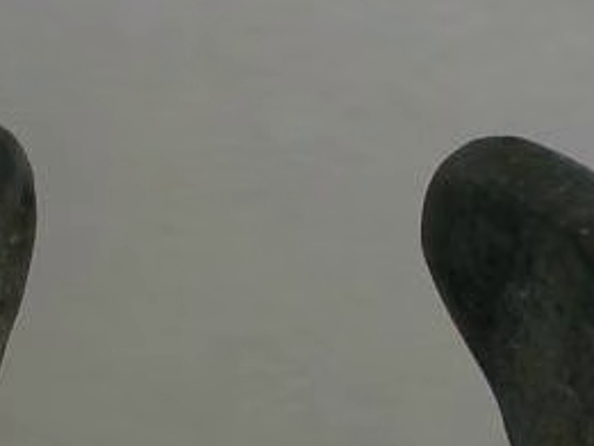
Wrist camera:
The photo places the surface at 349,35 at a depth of 0.523 meters.
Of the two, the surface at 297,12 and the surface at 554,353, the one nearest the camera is the surface at 554,353.
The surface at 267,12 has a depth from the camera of 0.523 meters.
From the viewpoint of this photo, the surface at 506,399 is 0.095 meters away.
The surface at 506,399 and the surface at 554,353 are 0.013 meters apart.
